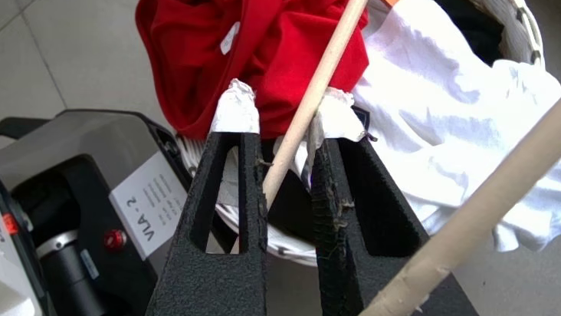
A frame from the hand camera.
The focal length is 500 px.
Q: Is the spot at pixel x=88, y=293 nearer to the camera than the spot at pixel x=513, y=123, or the other way round?
[a] the spot at pixel x=513, y=123
[b] the spot at pixel x=88, y=293
A: [a]
Q: How far is the spot at pixel x=88, y=293 located from the spot at pixel x=60, y=261?
[a] 3.1 centimeters
[b] 12.6 centimeters
[c] 6.3 centimeters
[d] 25.1 centimeters
A: [c]
Q: Let me know the depth of the spot at pixel x=60, y=261.
[a] 247.4 centimeters
[b] 39.0 centimeters
[c] 133.7 centimeters
[d] 72.2 centimeters
A: [d]
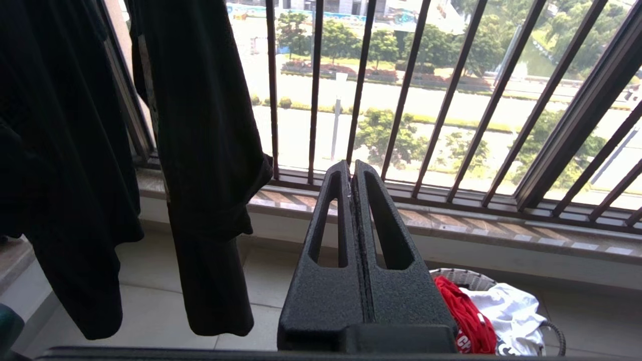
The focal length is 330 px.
Q: Is the spot at pixel x=276, y=17 nearer to the camera than the spot at pixel x=561, y=248, or the other way round?
[a] the spot at pixel x=561, y=248
[b] the spot at pixel x=276, y=17
A: [b]
Q: How far is the spot at pixel x=561, y=248 located from the spot at pixel x=276, y=17?
[a] 122.2 centimeters
[b] 231.8 centimeters
[c] 439.8 centimeters
[d] 64.4 centimeters
A: [a]
Q: Let me know the depth of the spot at pixel x=399, y=159.
[a] 527.8 centimeters
[b] 1111.6 centimeters
[c] 119.0 centimeters
[d] 250.7 centimeters
A: [c]
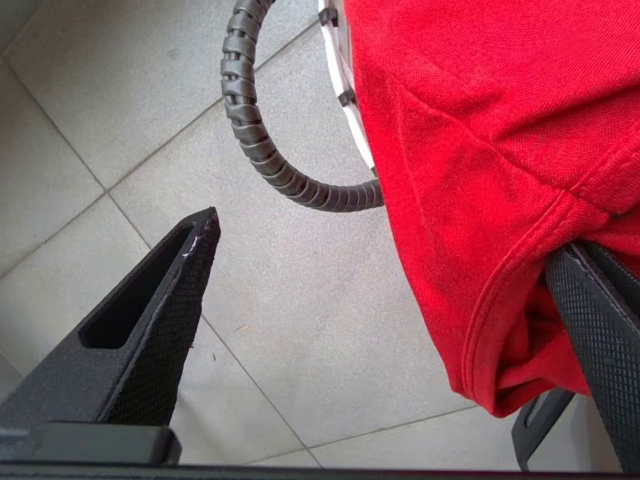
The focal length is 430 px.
Q: Is the spot at pixel x=284, y=357 nearer to the camera than the spot at pixel x=226, y=187, or the other way round?
[a] the spot at pixel x=226, y=187
[b] the spot at pixel x=284, y=357
A: [a]
Q: How far is the spot at pixel x=22, y=197 located from the spot at pixel x=528, y=453?
[a] 21.9 centimeters
[b] 90.5 centimeters
[c] 44.5 centimeters
A: [b]
Q: Let me know the depth of the spot at pixel x=118, y=40.
[a] 113.0 centimeters
[b] 65.0 centimeters
A: [b]
